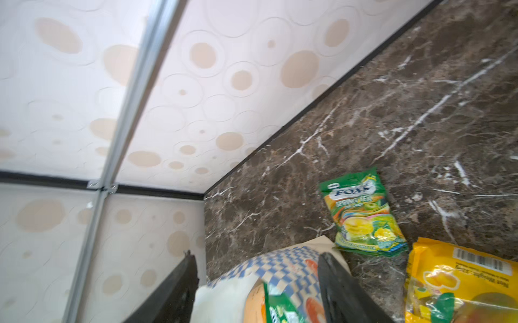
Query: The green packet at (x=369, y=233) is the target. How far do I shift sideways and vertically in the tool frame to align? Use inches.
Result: 8.4 inches to the right and 7.2 inches down
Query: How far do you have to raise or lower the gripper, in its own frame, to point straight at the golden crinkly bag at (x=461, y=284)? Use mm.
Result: 152 millimetres down
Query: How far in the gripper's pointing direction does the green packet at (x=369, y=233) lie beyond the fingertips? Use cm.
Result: approx. 18.3 centimetres
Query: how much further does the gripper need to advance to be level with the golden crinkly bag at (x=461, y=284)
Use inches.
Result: approx. 3.0 inches
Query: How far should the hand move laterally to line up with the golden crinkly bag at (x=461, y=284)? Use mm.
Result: 263 millimetres to the right
